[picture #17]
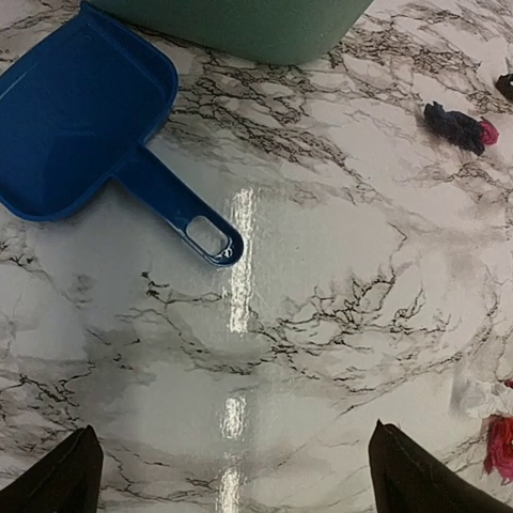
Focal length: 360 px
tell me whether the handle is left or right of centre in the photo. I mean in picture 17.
left
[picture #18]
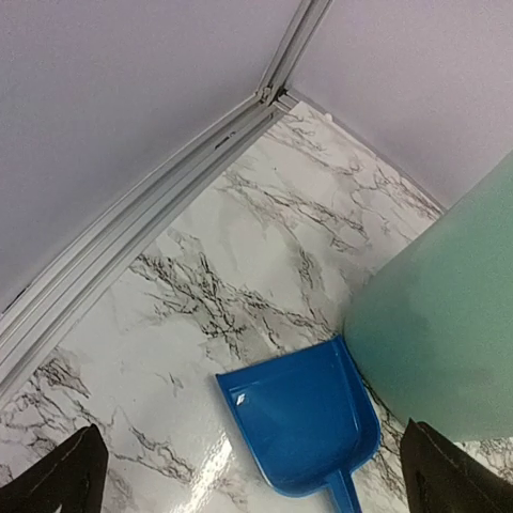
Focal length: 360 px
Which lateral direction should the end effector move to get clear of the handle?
left
